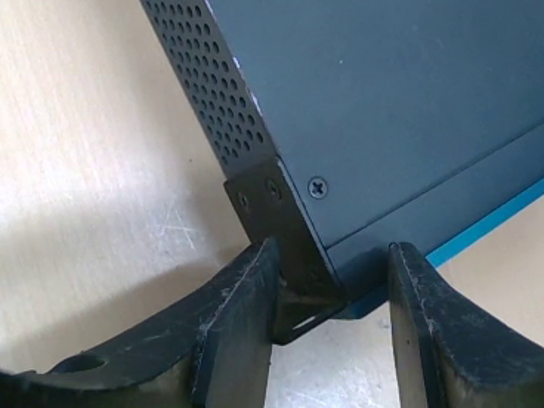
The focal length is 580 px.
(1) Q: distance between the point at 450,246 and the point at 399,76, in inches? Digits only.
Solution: 2.0
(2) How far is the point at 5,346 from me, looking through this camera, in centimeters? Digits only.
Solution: 15.3
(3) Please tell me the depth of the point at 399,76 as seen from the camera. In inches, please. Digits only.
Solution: 6.2
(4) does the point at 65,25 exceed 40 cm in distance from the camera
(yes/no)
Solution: no
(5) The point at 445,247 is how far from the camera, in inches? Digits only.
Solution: 6.1
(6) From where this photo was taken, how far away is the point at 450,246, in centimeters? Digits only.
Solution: 15.6
